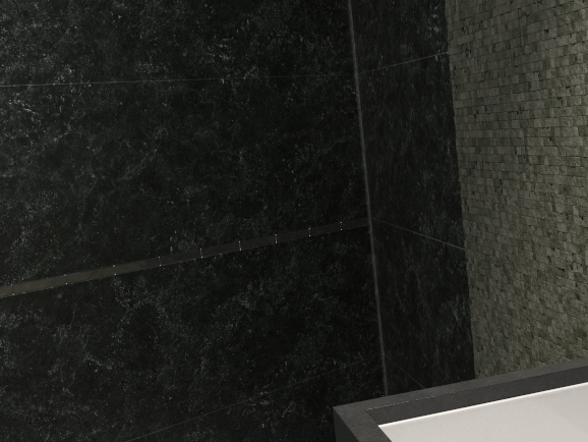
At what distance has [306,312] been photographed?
3.31m

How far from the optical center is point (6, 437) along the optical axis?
2703 millimetres

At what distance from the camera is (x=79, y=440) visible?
2827 mm

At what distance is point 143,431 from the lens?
2948 mm

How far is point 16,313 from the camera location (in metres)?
2.71

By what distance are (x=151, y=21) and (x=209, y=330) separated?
1005 mm

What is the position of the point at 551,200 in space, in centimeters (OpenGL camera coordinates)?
(56, 5, -188)

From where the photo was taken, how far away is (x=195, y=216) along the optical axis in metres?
3.04

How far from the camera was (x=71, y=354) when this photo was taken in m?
2.80

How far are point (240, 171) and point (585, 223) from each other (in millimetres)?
1599

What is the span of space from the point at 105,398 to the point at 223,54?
45.8 inches

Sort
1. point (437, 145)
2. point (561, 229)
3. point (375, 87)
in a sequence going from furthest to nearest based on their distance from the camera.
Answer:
point (375, 87), point (437, 145), point (561, 229)

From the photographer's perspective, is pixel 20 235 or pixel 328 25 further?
pixel 328 25

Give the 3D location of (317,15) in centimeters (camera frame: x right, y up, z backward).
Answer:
(9, 75, -331)

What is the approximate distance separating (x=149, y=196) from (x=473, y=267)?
109cm

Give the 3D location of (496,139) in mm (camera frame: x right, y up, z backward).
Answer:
(492, 203, -2138)

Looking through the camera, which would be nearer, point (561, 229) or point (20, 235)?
point (561, 229)

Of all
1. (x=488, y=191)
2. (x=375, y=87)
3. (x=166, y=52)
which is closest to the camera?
(x=488, y=191)

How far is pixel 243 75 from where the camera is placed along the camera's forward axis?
3.13m

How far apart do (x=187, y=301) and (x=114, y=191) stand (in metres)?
0.43

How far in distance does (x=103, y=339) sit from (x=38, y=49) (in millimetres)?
865

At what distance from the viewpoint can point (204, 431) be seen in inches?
121

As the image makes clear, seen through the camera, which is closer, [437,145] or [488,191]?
[488,191]
